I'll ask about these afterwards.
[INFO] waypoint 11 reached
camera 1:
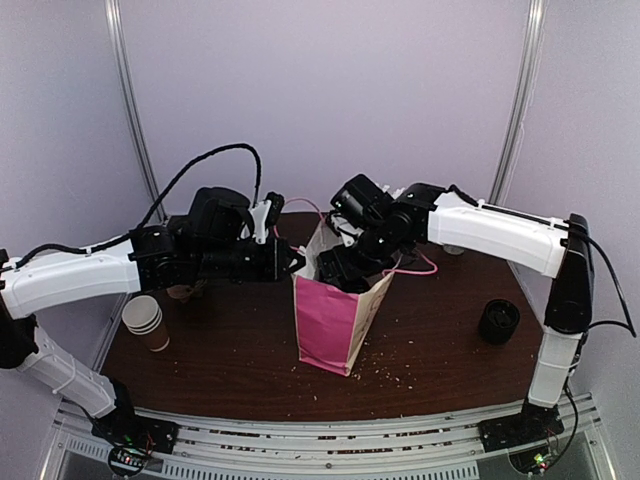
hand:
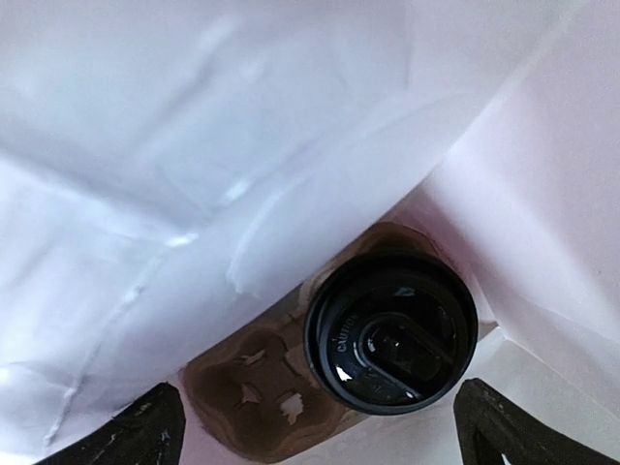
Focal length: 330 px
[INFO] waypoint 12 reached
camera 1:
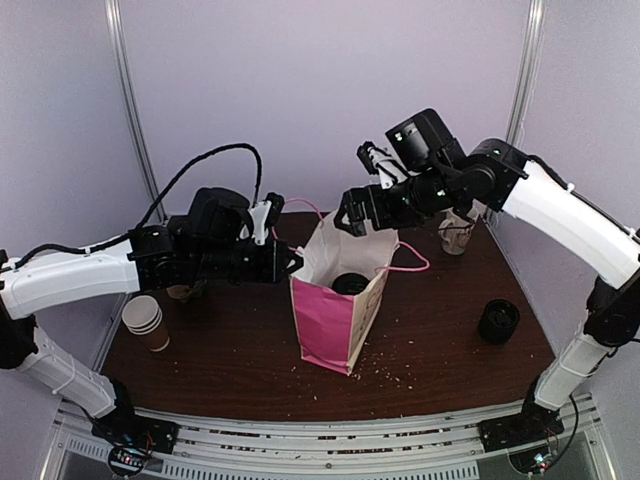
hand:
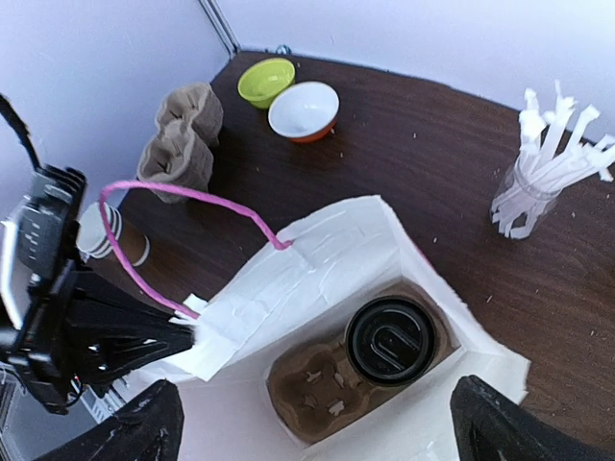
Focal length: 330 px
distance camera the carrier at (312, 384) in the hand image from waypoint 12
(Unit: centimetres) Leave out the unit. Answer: 35.4
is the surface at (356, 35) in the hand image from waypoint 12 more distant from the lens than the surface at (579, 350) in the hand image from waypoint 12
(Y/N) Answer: Y
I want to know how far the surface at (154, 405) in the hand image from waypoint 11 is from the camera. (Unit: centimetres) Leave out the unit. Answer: 7.8
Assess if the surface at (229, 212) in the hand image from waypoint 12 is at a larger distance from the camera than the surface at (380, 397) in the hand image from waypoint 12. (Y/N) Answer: Y
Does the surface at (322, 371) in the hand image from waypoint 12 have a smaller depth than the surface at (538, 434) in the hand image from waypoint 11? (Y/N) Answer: N
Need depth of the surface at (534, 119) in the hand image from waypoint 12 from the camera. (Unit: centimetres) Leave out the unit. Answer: 21.2
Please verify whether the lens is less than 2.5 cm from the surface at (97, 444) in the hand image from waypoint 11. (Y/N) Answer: N
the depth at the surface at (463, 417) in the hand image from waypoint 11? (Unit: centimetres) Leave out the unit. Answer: 8.9
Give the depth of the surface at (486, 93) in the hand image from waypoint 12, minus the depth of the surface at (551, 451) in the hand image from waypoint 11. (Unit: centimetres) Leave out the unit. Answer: 44.3
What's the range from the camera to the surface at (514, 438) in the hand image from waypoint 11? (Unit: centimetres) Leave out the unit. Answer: 5.9
